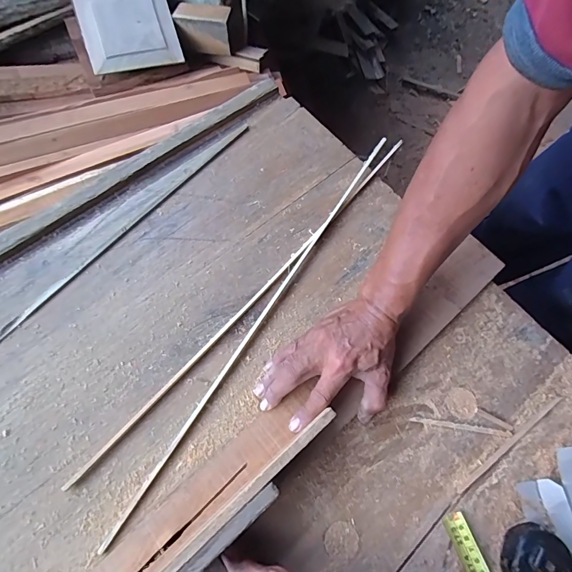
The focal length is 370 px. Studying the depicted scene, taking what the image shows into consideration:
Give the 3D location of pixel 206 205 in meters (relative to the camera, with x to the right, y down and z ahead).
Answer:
(-0.107, -0.108, 0.503)

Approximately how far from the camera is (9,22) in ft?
2.708

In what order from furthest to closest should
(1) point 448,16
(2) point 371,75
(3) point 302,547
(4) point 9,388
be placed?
(1) point 448,16, (2) point 371,75, (4) point 9,388, (3) point 302,547

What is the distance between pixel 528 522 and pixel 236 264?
1.398ft

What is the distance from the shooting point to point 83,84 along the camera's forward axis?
82.5cm

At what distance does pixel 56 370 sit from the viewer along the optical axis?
1.365ft

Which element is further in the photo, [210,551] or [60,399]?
[60,399]

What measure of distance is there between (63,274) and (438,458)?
0.485m

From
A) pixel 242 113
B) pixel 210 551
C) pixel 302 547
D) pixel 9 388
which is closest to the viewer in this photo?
pixel 210 551

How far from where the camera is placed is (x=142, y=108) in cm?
78.6

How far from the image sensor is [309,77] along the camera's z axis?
4.738ft

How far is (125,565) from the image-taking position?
0.351 metres

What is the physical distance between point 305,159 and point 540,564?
0.525 meters

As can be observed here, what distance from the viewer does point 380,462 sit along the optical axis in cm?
40.3

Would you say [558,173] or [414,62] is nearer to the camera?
[558,173]

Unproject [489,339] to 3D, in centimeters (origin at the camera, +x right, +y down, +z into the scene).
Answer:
(25.1, 6.6, 46.2)

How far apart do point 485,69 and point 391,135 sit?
1.399 meters

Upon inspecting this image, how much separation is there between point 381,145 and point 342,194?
0.317 feet

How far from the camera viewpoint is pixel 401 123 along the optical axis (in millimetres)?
1618

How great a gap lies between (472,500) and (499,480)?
0.038 m

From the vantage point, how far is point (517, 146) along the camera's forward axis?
0.315 meters

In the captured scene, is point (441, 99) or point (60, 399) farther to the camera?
point (441, 99)

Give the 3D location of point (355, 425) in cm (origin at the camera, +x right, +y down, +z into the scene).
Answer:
(7.6, 15.4, 41.3)
